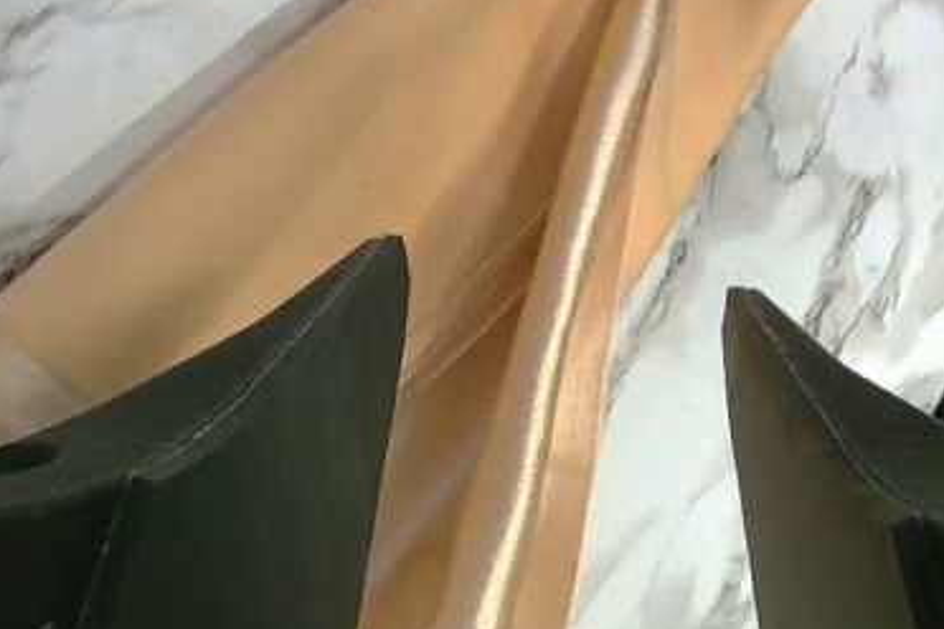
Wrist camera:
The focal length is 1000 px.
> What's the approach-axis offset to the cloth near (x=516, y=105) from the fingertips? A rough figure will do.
0.08m or so.
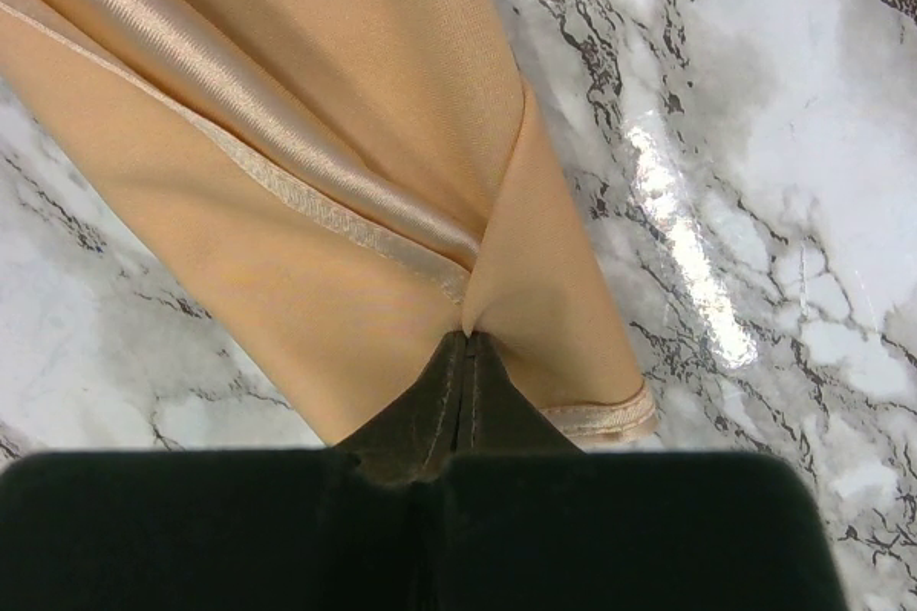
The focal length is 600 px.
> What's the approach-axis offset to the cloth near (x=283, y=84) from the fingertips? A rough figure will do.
0.03m or so.
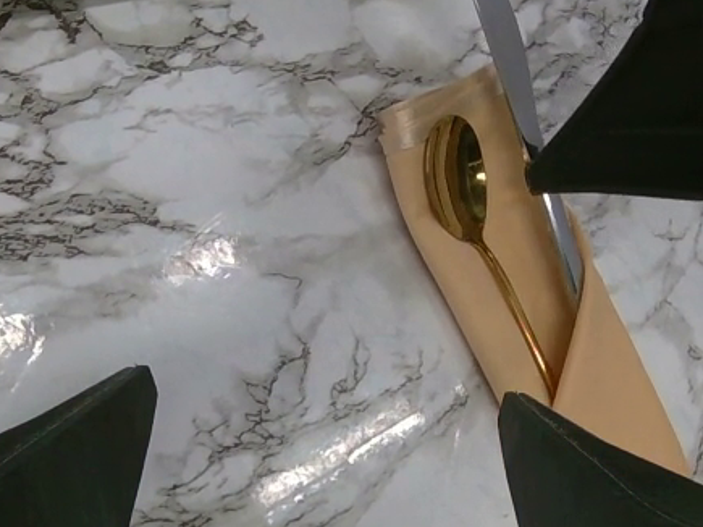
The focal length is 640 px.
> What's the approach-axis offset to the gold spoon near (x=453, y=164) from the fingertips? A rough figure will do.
0.15m or so.
